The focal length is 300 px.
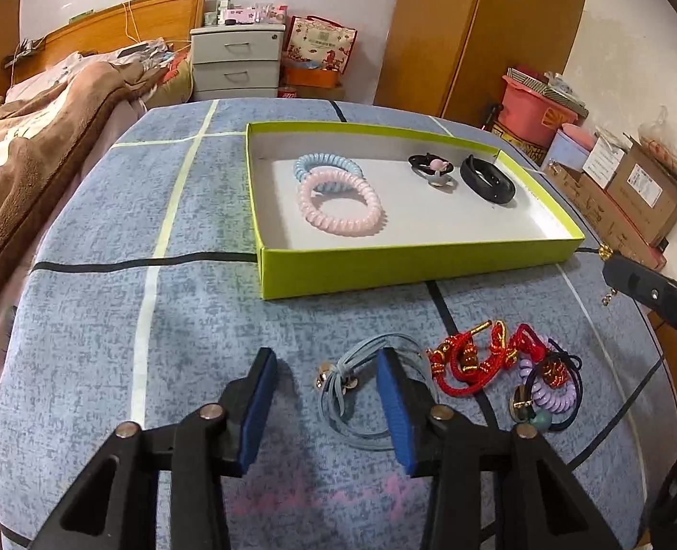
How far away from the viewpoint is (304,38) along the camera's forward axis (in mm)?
1139

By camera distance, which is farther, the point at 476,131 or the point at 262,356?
the point at 476,131

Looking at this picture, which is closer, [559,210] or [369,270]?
[369,270]

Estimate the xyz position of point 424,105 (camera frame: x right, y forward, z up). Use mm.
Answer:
(371, 1068, 721)

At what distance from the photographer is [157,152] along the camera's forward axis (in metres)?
0.216

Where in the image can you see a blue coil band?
(325,166)

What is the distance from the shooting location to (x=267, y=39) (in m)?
0.894

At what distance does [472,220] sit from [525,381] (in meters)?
0.135

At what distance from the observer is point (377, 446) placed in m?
0.106

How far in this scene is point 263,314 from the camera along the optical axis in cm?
13.5

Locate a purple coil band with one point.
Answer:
[550, 391]

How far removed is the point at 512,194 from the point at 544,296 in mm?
118

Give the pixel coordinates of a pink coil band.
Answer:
(339, 209)

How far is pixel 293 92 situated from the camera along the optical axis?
1270 millimetres

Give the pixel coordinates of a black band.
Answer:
(488, 180)

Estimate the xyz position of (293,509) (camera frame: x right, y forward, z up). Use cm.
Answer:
(-1.6, 8.3, -8.7)

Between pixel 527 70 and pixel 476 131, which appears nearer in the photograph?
pixel 476 131

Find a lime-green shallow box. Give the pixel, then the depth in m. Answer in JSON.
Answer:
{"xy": [402, 266], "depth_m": 0.146}

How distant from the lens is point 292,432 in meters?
0.104

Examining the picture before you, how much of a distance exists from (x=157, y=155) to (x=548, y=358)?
33.2 centimetres

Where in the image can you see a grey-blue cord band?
[354, 396]

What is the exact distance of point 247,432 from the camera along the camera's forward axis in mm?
70

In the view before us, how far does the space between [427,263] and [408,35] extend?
59.65 inches
